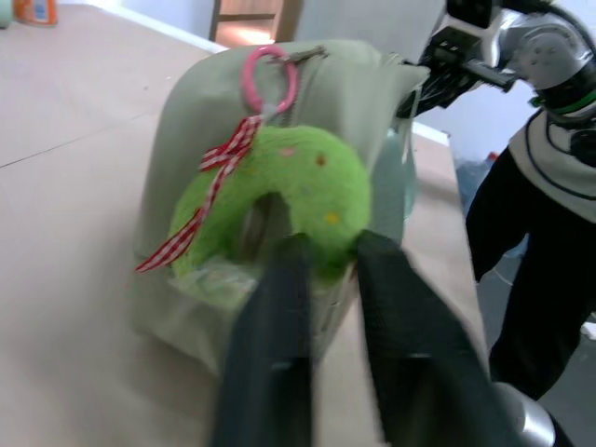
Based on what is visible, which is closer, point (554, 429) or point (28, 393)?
point (28, 393)

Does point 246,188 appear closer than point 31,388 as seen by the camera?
Yes

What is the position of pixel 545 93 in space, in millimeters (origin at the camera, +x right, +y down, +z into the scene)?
(252, -134, 372)

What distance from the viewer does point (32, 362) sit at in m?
0.167

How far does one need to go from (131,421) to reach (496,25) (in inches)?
15.86

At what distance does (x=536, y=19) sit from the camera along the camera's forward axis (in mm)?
335

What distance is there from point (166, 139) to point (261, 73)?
0.045m

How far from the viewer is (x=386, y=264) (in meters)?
0.078

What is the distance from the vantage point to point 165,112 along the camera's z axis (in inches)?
5.65

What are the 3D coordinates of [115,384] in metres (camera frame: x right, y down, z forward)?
(-0.087, 0.076, 0.171)

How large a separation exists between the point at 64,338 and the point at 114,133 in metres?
0.234

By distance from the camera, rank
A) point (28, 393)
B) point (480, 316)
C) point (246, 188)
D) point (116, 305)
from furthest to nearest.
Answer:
point (480, 316) → point (116, 305) → point (28, 393) → point (246, 188)

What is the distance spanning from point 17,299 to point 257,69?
17.3cm

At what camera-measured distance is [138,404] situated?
0.545 ft

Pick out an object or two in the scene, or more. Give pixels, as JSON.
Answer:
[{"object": "keychain", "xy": [278, 199]}, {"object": "pink ring", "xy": [269, 79]}]

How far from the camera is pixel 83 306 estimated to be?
0.197 metres

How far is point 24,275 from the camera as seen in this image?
20.1cm

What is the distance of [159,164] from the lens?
0.474 ft
